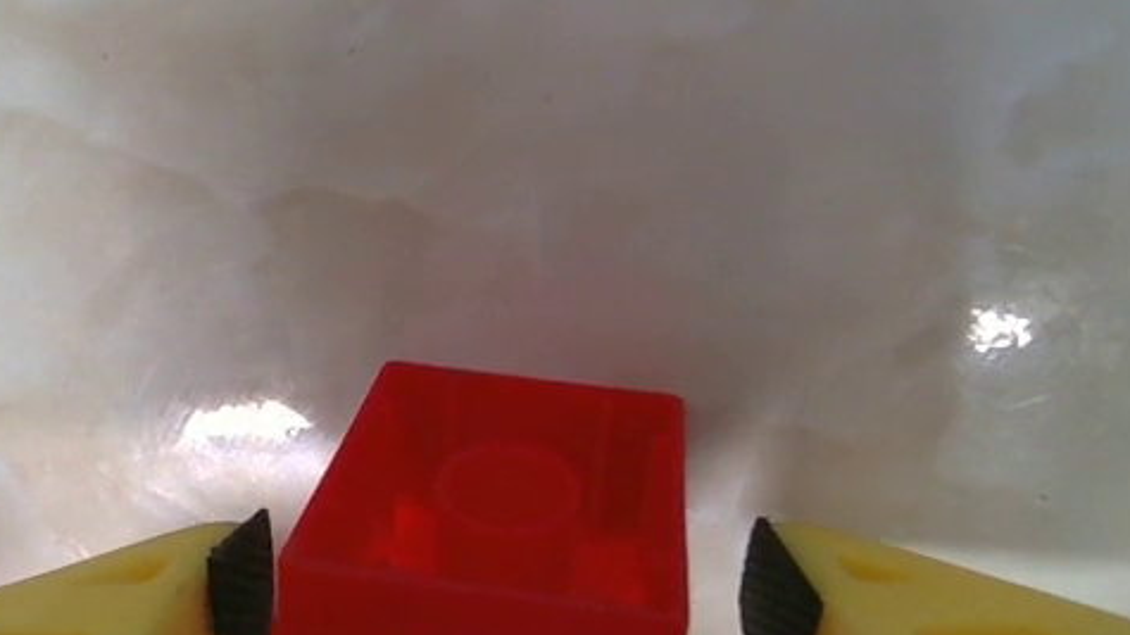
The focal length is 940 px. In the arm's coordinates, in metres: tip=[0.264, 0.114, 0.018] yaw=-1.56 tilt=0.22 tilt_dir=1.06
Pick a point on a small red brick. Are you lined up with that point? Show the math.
Small red brick: pixel (496, 574)
Going straight down, the gripper lands at: (506, 568)
Gap right in the image ≈ 0.001 m
Gap up in the image ≈ 0.010 m
Image right, in the arm's axes = (cos(yaw), sin(yaw)) = (cos(-1.56), sin(-1.56)) = (0.011, -1.000)
Image up, in the arm's axes = (-sin(yaw), cos(yaw)) = (1.000, 0.011)
Move = gap right × image right + gap up × image up = 0.001 × (0.011, -1.000) + 0.010 × (1.000, 0.011) = (0.010, -0.001) m
Target = tip + move = (0.264, 0.114) + (0.010, -0.001) = (0.274, 0.113) m
Length of the move = √(0.010² + (-0.001)²) = 0.010 m
Lined up (within 0.02 m)? 0.010 < 0.02, so yes
